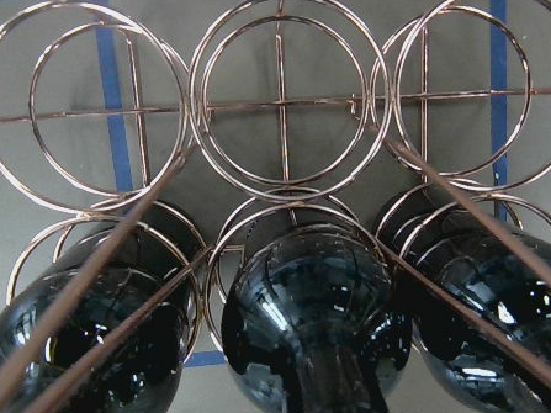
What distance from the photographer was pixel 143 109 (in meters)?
0.35

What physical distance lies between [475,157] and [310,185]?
0.11 m

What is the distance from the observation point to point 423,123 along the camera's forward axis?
0.36 meters

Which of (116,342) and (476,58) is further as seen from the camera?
(476,58)

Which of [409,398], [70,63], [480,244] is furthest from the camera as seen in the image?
[409,398]

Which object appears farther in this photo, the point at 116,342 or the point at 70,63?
the point at 70,63

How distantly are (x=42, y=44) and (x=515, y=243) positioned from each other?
287 millimetres

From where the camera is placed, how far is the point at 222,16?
0.34 meters

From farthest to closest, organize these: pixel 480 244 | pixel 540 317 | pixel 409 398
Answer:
pixel 409 398
pixel 480 244
pixel 540 317

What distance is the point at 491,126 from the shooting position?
0.36 m

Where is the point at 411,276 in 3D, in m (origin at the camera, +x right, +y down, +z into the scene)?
(0.061, 0.032, 0.254)

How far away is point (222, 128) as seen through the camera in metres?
0.36

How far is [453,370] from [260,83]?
209 millimetres

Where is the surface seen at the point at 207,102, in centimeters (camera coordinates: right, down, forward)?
(-4.1, -6.3, 35.4)

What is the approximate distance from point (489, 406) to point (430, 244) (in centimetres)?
7.4

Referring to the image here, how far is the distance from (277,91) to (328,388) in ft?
0.77

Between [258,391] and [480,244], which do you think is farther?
[480,244]

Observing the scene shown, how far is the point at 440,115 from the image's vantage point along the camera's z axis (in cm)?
35.8

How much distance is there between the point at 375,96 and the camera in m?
0.35

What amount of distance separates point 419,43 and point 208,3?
0.420 feet

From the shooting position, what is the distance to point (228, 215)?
14.37 inches

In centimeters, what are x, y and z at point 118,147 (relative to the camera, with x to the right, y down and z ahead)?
(-9.6, -3.6, 35.8)

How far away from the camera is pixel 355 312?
193mm
